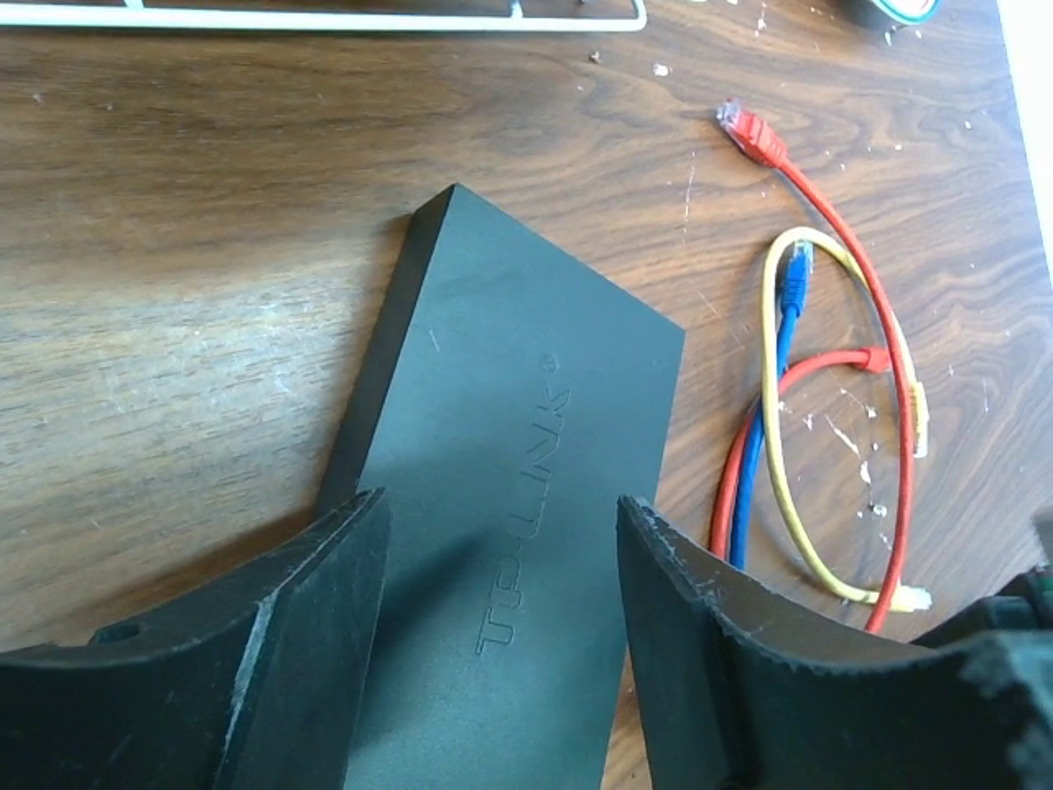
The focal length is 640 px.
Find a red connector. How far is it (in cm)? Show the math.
Pixel: (751, 132)
Edges: (722, 104), (782, 164)
Apparent span = √((782 - 722)² + (164 - 104)²) = 85 px
Actual span ≈ 4.2 cm
Depth = focal length · actual span / apparent span = 640 · 4.2 / 85 = 31.6 cm
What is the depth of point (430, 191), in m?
0.20
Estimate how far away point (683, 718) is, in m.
0.08
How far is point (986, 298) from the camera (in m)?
0.49
